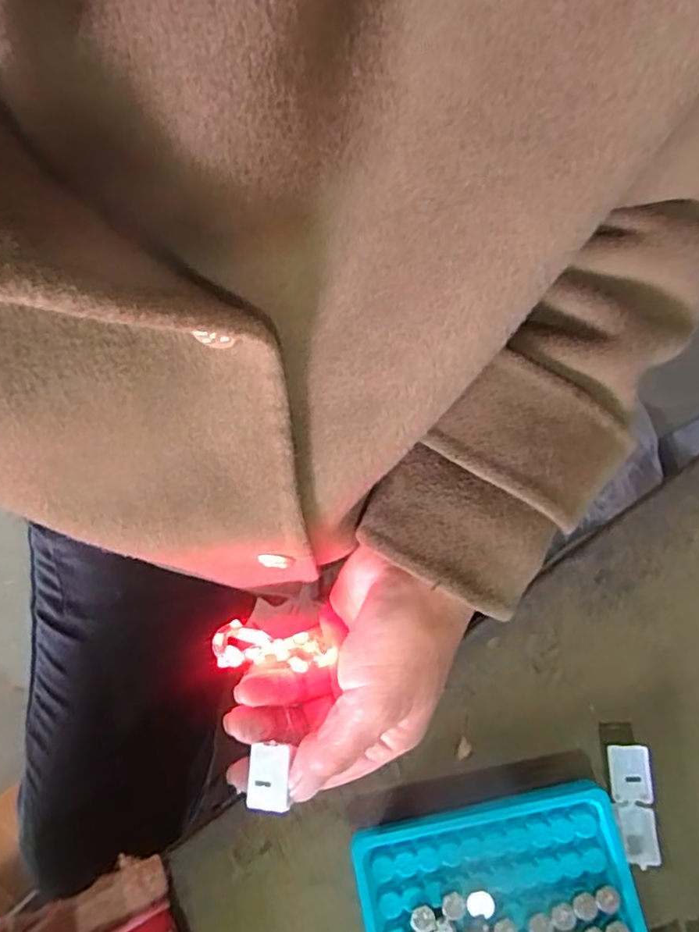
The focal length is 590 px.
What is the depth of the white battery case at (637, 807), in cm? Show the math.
Opposite edges: (627, 744), (641, 870)
True span ≈ 6.4 cm
Span in the image = √((641 − 627)² + (870 − 744)²) = 127 px
Depth = focal length × true span / span in the image = 590 × 6.4 / 127 = 29.7 cm
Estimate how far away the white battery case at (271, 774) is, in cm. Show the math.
Opposite edges: (270, 743), (267, 813)
True span ≈ 3.1 cm
Span in the image = √((270 − 267)² + (813 − 743)²) = 70 px
Depth = focal length × true span / span in the image = 590 × 3.1 / 70 = 26.1 cm
